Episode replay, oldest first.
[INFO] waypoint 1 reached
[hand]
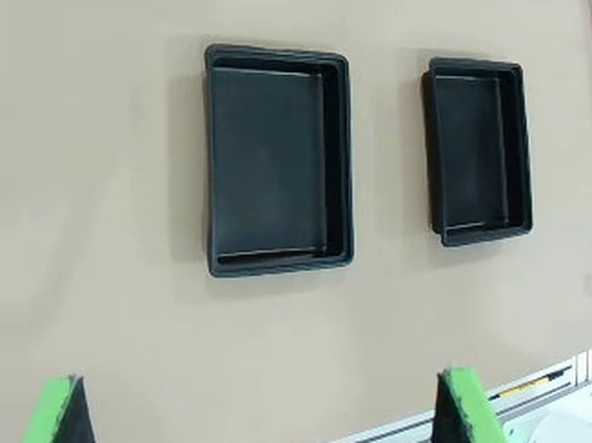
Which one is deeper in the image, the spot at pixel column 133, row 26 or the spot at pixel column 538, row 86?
spot at pixel column 538, row 86
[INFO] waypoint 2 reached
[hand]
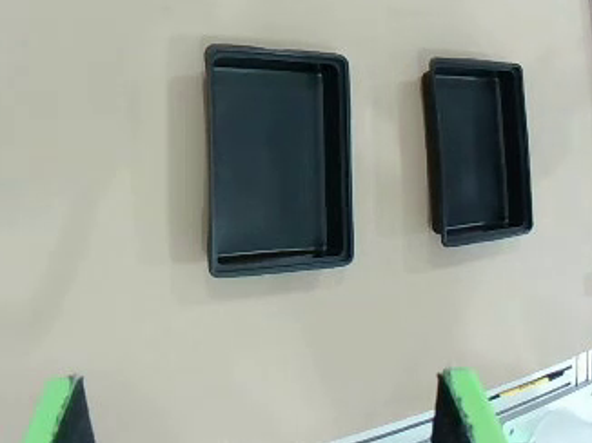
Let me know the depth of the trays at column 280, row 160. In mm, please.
583
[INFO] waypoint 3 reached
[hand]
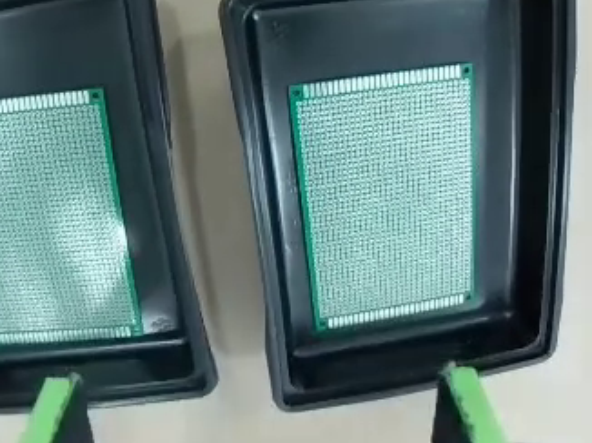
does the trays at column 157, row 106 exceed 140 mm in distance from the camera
yes
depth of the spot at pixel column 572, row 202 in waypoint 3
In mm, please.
305
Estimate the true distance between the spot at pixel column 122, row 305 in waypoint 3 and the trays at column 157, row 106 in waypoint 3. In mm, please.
108
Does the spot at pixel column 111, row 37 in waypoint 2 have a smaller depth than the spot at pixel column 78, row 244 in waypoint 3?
no
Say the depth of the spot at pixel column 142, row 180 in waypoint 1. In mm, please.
523
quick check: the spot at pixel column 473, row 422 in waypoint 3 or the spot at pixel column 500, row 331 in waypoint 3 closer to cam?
spot at pixel column 473, row 422 in waypoint 3
